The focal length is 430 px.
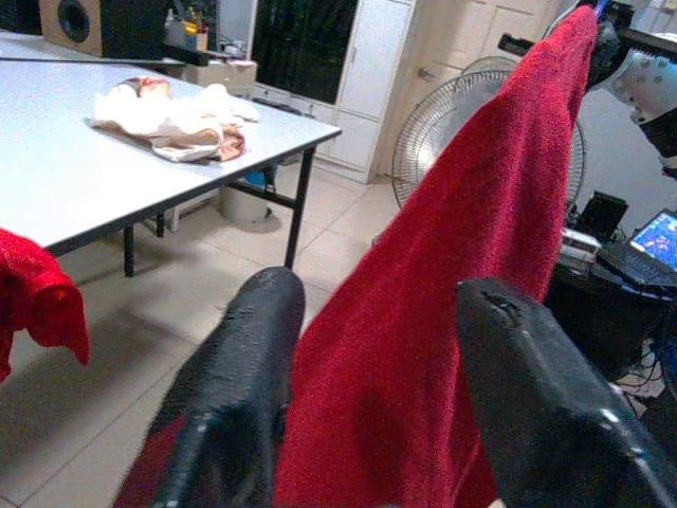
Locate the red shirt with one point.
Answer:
(476, 212)

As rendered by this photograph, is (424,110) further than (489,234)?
Yes

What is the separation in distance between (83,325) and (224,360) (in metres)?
0.37

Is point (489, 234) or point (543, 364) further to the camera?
point (489, 234)

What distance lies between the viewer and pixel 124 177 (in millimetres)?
549

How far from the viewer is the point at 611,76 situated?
1.174 ft

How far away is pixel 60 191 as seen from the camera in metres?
0.47

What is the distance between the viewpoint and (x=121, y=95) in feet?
2.42

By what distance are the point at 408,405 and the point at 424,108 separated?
3.521ft

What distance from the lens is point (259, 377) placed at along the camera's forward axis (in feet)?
0.20

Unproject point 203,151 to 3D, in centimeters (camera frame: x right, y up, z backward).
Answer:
(-21.0, 15.8, -64.4)

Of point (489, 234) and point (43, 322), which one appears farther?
point (43, 322)

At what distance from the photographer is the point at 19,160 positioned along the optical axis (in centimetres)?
52.1

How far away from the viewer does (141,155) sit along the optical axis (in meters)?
0.63

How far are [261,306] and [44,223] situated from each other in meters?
0.43

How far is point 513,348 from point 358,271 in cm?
7.7

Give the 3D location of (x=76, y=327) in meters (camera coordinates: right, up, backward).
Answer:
(-0.225, -0.061, -0.360)

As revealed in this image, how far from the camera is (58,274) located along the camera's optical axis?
0.35 meters
